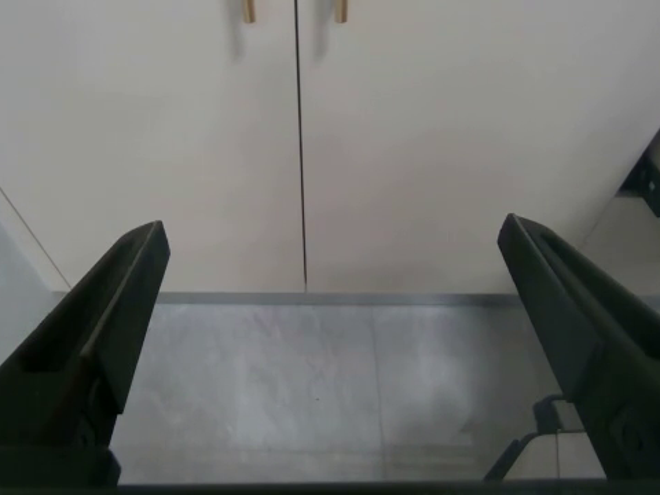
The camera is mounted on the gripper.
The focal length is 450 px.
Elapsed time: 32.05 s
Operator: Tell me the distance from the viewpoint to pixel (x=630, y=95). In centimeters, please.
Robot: Approximately 48.6 cm
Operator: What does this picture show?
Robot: A pair of dark gripper fingers frames a view of pale double doors with small handles above a smooth grey surface.
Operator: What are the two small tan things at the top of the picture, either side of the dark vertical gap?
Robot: They are door handles.
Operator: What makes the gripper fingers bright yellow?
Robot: They aren't bright yellow; they are dark, nearly black.
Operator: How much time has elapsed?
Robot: 32.05 s
